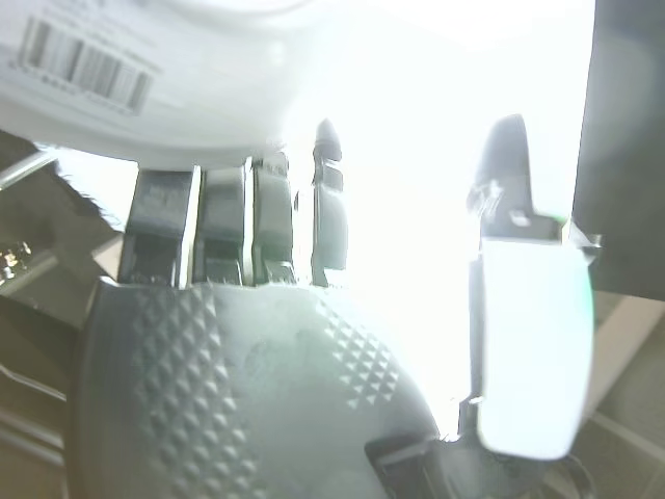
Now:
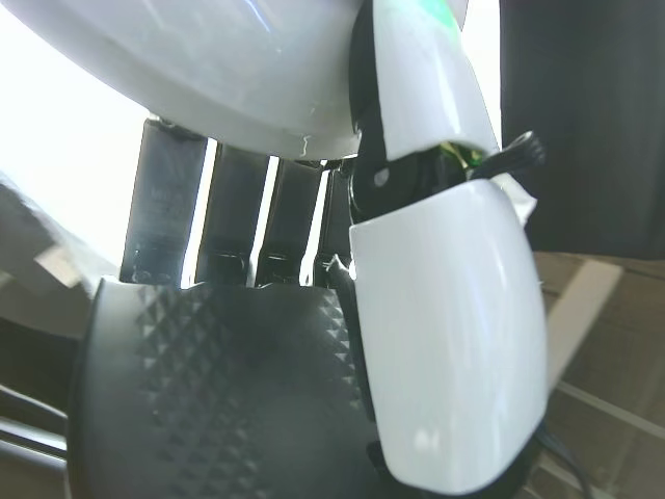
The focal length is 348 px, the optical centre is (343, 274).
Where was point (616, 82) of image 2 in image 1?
out of view
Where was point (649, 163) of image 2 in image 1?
out of view
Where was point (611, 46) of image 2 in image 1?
out of view
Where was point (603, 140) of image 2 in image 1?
out of view
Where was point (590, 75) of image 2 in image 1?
out of view
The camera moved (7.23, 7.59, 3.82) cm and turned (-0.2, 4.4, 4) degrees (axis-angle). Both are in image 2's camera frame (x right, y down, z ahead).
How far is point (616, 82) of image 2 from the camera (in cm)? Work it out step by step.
Match in image 1: out of view, so can't triangulate
Estimated depth ≈ 61.2 cm
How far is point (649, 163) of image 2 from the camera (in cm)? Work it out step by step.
Match in image 1: out of view, so can't triangulate
Estimated depth ≈ 67.9 cm
